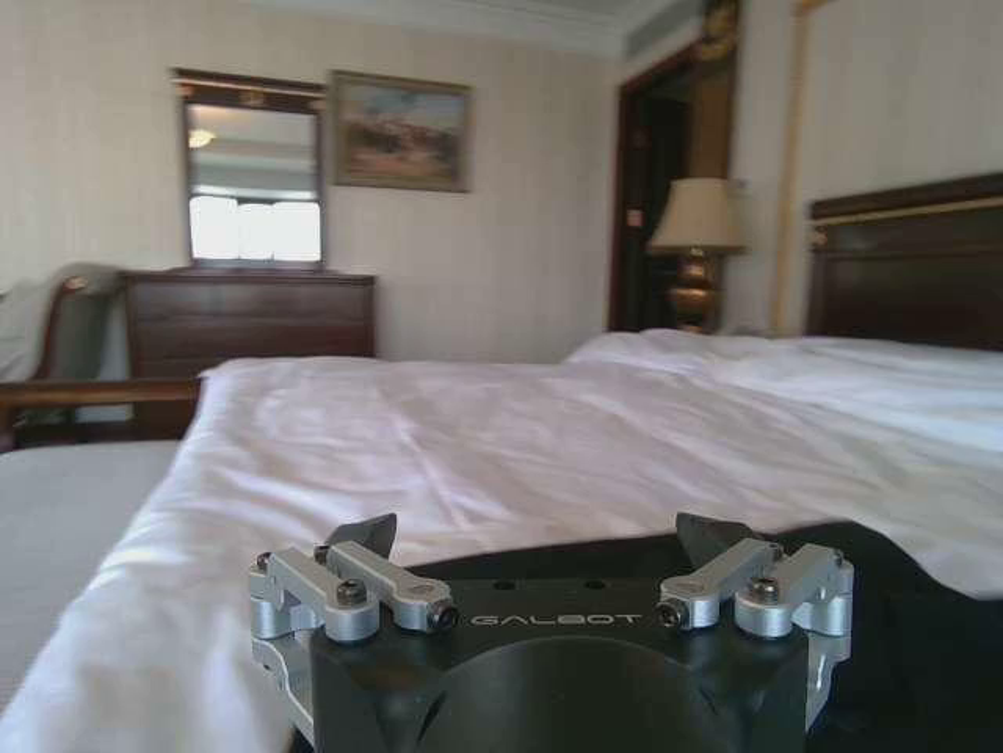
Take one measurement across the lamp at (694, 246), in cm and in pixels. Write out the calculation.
True size ≈ 57.8 cm
Opposite edges: (675, 308), (716, 179)
Apparent size = sqrt((716 - 675)^2 + (308 - 179)^2) = 135 px
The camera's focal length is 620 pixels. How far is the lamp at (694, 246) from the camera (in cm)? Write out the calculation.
Distance = focal length * true size / apparent size = 620 * 57.8 / 135 = 265.5 cm
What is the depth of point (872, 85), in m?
2.192
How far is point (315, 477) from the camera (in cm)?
70.1
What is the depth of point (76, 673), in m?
0.339
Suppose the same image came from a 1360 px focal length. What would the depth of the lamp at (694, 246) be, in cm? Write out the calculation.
Distance = focal length * true size / apparent size = 1360 * 57.8 / 135 = 582.3 cm
